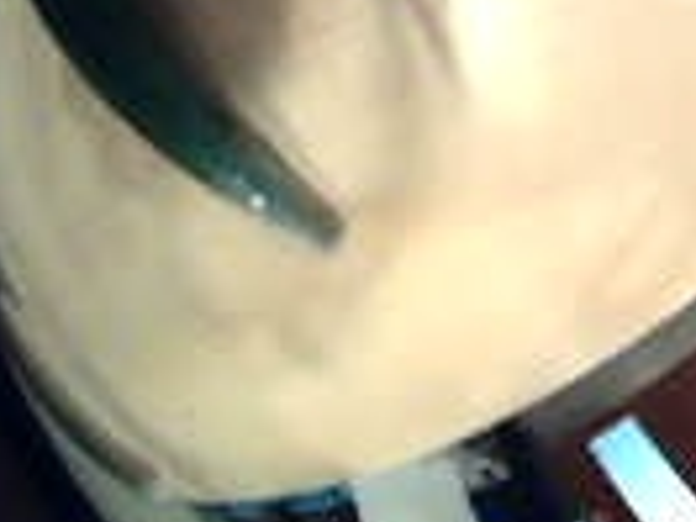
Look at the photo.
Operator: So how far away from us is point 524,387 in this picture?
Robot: 23.9 centimetres
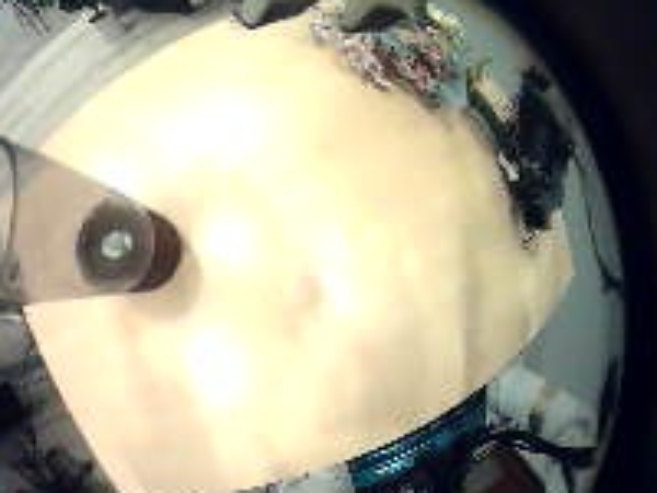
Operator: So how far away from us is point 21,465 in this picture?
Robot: 27.9 centimetres
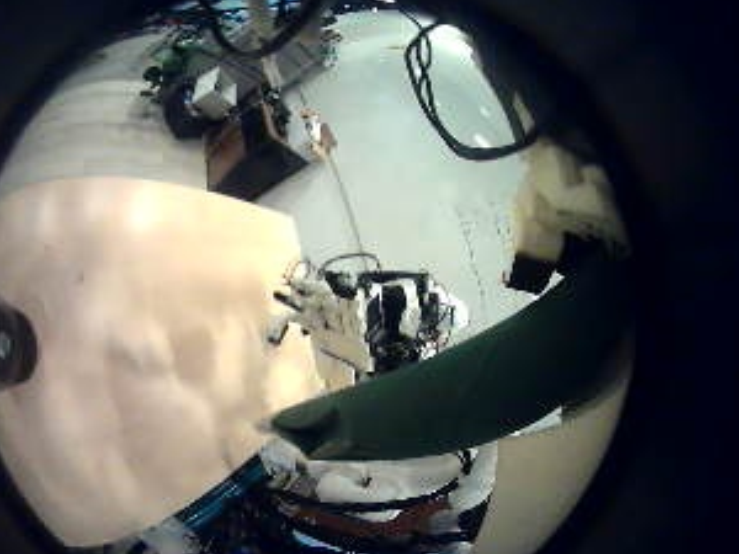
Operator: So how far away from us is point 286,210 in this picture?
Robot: 129.7 centimetres
